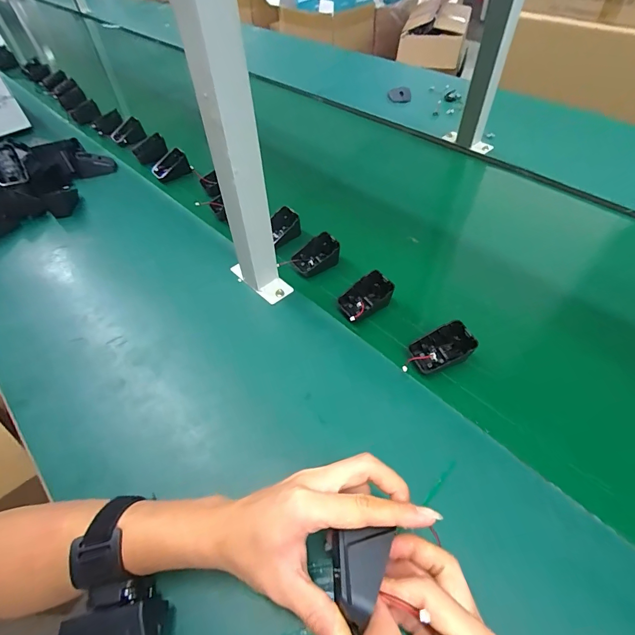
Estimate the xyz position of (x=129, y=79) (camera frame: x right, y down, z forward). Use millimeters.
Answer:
(-836, -1056, 1662)

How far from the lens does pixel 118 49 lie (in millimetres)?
1508

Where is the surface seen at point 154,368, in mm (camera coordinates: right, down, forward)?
(-201, 63, 462)

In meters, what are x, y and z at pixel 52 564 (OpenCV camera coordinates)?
(-0.195, 0.182, 0.275)

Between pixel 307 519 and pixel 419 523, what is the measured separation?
72 mm

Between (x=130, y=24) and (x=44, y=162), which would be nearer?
(x=44, y=162)

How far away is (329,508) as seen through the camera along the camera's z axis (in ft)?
0.80

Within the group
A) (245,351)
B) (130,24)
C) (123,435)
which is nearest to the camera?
(123,435)

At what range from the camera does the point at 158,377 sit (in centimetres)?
45.2

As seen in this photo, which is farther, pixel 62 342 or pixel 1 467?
pixel 62 342

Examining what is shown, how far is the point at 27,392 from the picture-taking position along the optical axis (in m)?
0.43

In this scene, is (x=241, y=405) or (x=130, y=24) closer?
(x=241, y=405)

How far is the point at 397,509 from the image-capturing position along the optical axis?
0.24m

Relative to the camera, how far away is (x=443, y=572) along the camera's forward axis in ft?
0.83

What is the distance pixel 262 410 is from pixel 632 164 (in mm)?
845

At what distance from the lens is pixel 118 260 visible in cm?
59.9

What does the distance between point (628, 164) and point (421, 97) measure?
50.9cm

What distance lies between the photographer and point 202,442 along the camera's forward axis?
1.306 ft

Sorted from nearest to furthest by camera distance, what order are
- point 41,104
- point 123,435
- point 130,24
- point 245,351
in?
1. point 123,435
2. point 245,351
3. point 41,104
4. point 130,24

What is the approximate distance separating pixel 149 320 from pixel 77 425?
16.3 centimetres

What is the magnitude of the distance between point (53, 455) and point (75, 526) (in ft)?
0.40

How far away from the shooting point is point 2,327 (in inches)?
19.70

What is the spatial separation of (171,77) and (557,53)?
4.543ft
